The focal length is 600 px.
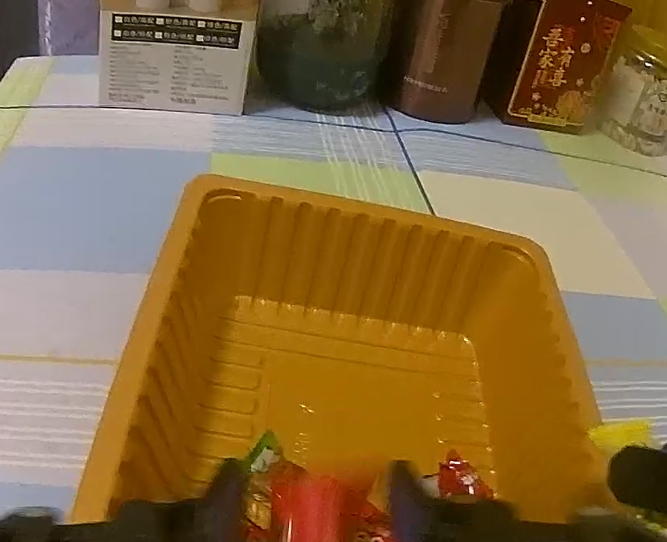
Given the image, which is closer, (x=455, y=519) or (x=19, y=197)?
(x=455, y=519)

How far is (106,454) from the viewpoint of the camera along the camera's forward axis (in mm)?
190

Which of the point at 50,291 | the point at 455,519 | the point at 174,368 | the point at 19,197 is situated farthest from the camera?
the point at 19,197

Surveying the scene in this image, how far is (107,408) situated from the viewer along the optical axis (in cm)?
20.4

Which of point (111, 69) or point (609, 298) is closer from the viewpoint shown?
point (609, 298)

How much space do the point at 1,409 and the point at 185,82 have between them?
1.080ft

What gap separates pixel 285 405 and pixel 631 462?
0.18m

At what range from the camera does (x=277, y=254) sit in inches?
13.39

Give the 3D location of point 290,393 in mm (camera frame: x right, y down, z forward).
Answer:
(-23, 63, 308)

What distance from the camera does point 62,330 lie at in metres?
0.31

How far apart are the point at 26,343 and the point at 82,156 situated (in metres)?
0.19

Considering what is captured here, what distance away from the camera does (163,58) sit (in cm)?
47.4

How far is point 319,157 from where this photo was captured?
0.49 m

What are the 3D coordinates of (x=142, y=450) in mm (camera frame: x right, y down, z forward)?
(-72, 66, 209)

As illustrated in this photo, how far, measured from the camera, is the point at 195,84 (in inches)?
19.52

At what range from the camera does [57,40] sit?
133.7 centimetres

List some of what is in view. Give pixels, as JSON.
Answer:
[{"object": "red snack packet", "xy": [327, 541]}]

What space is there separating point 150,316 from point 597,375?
280mm
